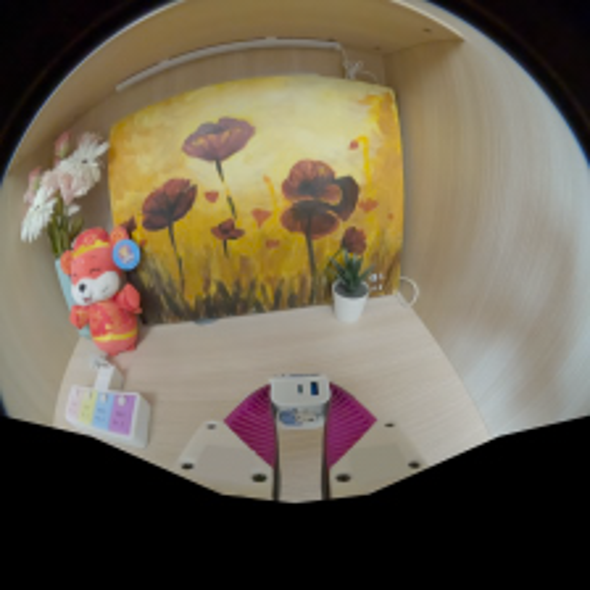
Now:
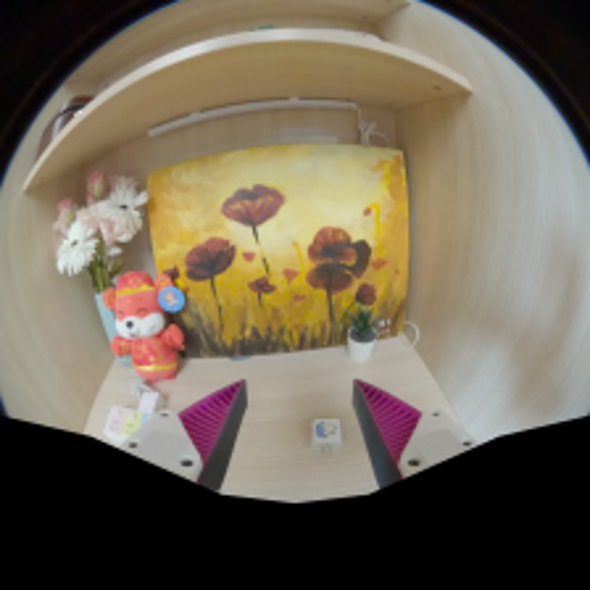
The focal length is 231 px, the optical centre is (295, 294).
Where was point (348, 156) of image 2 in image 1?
[331, 88]
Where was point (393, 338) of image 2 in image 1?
[387, 296]
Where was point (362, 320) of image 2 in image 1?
[349, 270]
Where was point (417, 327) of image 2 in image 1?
[416, 284]
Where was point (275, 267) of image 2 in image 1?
[242, 207]
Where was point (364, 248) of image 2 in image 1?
[351, 186]
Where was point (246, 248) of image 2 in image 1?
[208, 187]
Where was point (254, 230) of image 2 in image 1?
[218, 166]
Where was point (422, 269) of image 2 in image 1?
[420, 214]
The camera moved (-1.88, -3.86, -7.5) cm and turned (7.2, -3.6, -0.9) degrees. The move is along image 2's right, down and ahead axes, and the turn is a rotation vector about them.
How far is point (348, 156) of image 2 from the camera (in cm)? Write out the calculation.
Match in image 1: (331, 88)
Lens distortion: too large to triangulate
Depth ≈ 34.7 cm
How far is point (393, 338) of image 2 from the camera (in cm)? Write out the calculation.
Match in image 1: (387, 296)
Lens distortion: too large to triangulate
Depth ≈ 48.1 cm
